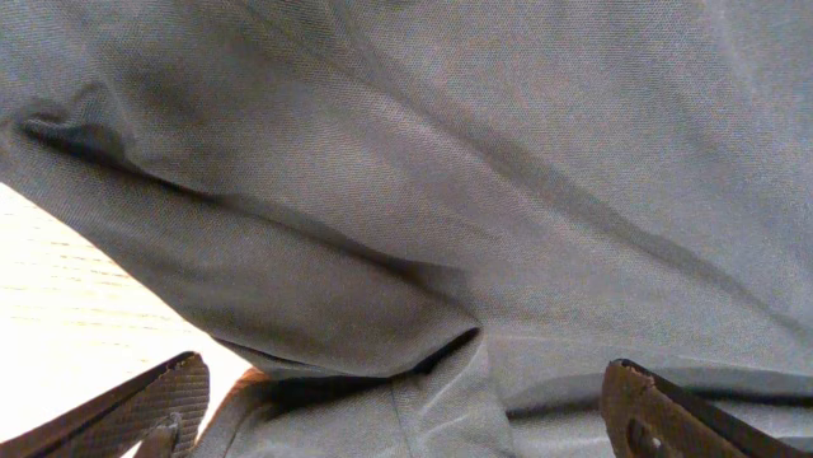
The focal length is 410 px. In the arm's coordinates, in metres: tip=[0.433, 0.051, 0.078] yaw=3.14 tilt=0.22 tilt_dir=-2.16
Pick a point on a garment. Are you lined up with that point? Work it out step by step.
Garment: at (459, 199)
Where the gripper would land: (380, 256)
Error right in the picture ≈ 0.032 m
Error up in the picture ≈ 0.024 m
Picture right, in the arm's axes = (cos(yaw), sin(yaw)) = (cos(3.14), sin(3.14)) = (-1.000, 0.002)
Picture up, in the arm's axes = (-sin(yaw), cos(yaw)) = (-0.002, -1.000)
Move = error right · picture right + error up · picture up = 0.032 · (-1.000, 0.002) + 0.024 · (-0.002, -1.000) = (-0.032, -0.024) m
New position = tip + move = (0.433, 0.051) + (-0.032, -0.024) = (0.401, 0.027) m
Distance to move = √((-0.032)² + (-0.024)²) = 0.040 m
Lined up (within 0.02 m)? 0.040 ≥ 0.02, so no
